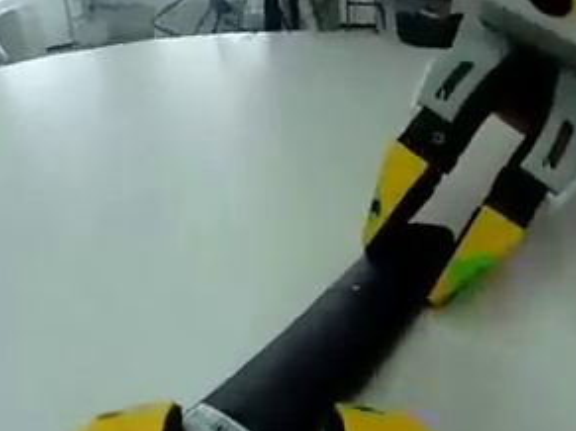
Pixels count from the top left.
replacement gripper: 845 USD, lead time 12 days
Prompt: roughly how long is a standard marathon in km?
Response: about 42 km

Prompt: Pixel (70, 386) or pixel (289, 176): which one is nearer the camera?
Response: pixel (70, 386)

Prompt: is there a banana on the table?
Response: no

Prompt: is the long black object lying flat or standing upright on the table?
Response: lying flat

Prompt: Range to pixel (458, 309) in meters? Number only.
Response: 0.173

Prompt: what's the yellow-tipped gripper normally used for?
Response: gripping and holding objects

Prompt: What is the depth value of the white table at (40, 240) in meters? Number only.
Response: 0.211

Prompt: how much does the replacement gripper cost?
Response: The replacement gripper costs 845 USD.

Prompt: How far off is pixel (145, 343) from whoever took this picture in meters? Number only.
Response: 0.158

